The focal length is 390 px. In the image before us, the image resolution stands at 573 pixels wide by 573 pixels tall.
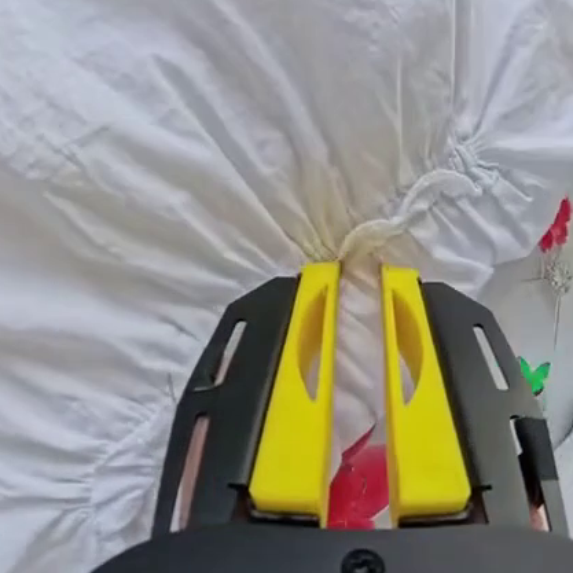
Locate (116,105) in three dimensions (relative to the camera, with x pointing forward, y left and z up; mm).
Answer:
(104, 53, 52)

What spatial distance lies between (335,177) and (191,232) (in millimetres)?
54

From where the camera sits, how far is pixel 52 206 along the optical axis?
98mm

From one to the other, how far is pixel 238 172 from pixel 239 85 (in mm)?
31

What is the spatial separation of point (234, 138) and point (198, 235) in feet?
0.11

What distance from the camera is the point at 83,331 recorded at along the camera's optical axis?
10.3 centimetres

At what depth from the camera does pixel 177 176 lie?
0.364 feet

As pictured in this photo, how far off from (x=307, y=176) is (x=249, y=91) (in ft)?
0.12

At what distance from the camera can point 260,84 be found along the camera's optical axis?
121mm

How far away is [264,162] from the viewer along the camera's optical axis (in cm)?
12.2

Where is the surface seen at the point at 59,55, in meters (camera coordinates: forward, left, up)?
(0.096, 0.072, 0.067)

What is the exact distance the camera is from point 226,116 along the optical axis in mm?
118

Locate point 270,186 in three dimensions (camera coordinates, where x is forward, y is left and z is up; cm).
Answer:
(12.3, 0.6, 3.2)

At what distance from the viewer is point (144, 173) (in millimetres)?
107

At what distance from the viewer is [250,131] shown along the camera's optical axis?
120mm

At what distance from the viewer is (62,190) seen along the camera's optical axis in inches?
3.89
